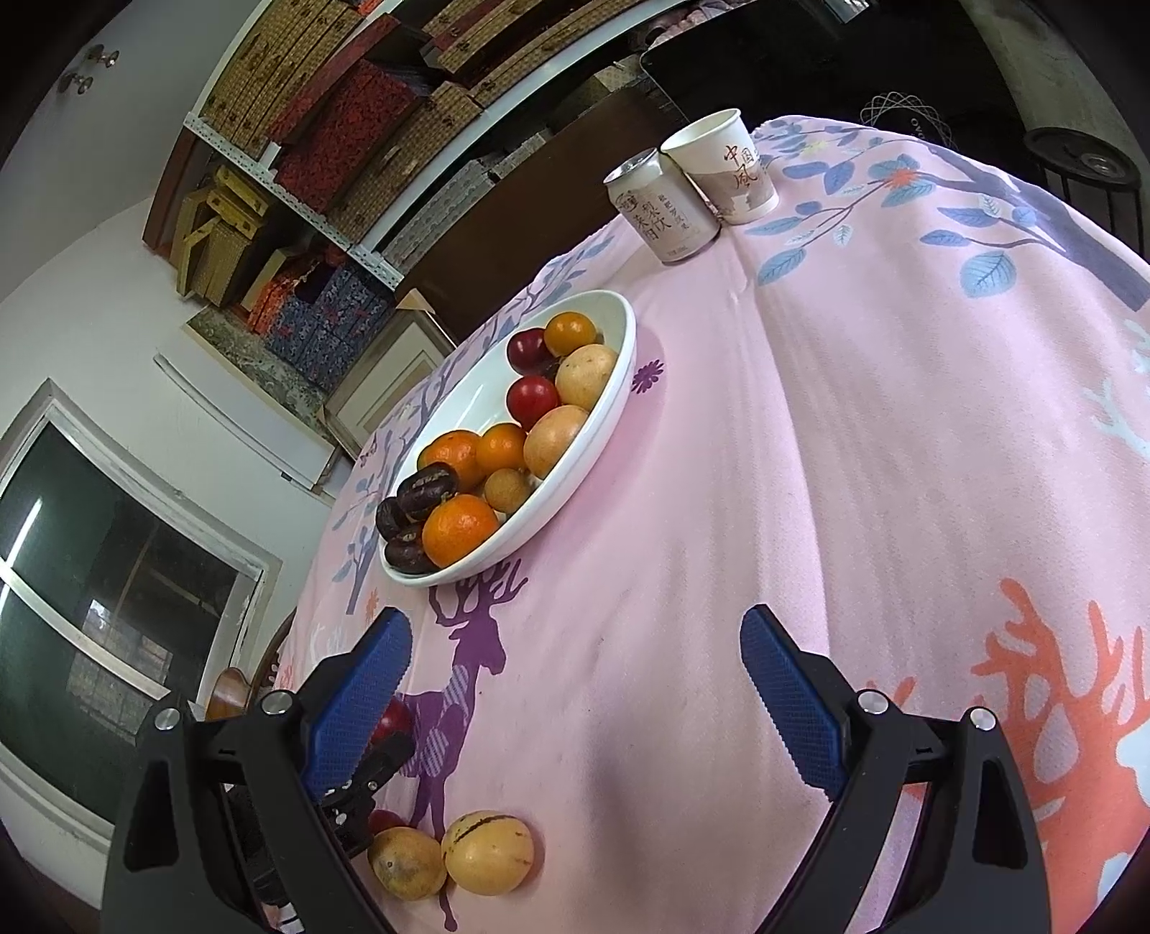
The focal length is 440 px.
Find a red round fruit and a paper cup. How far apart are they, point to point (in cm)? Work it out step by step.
Red round fruit: pixel (532, 396), depth: about 24.7 cm
Paper cup: pixel (716, 150), depth: about 23.7 cm
Offset in the image plane: about 22.7 cm
Depth offset = 24.7 - 23.7 = 1.0 cm
Straight-line distance = sqrt(offset in the image plane^2 + depth offset^2) = sqrt(22.7^2 + 1.0^2) = 22.7 cm
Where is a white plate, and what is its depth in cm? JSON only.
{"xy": [476, 403], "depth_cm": 40.3}
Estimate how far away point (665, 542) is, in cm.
18.8
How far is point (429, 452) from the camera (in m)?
0.310
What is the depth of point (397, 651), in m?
0.100
